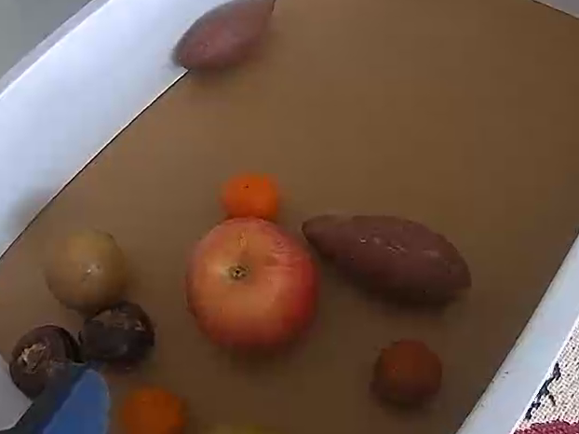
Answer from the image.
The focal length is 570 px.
To put the sweet potato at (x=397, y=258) dead centre, is aiming the camera a bit more to the left the correct fix?
Answer: No.
If a wiper moved leftward across the whole photo, which would it pass later, the red apple or the sweet potato?
Answer: The red apple.
